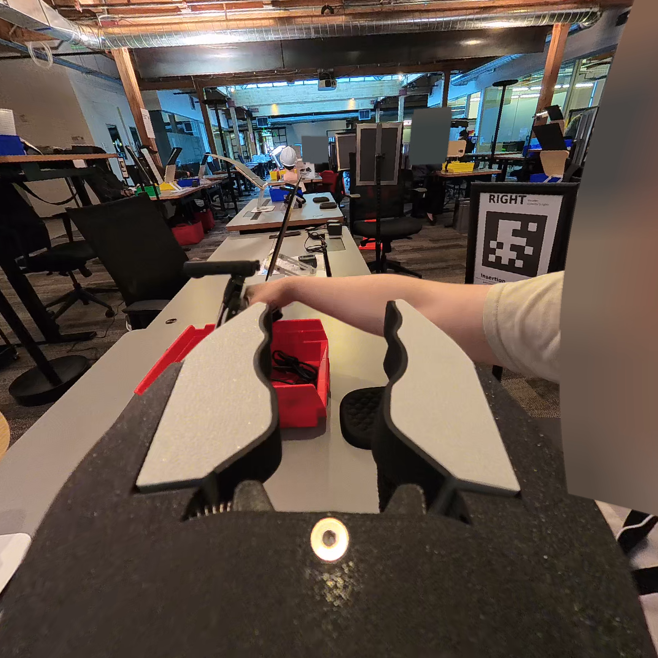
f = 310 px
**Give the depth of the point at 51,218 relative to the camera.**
4330 millimetres.

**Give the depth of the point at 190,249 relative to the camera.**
4398 millimetres.

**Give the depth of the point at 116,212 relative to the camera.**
1368 millimetres.

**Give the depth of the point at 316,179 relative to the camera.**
3917 millimetres.

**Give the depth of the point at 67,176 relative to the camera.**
2153 millimetres.

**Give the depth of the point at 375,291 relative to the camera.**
446 millimetres.

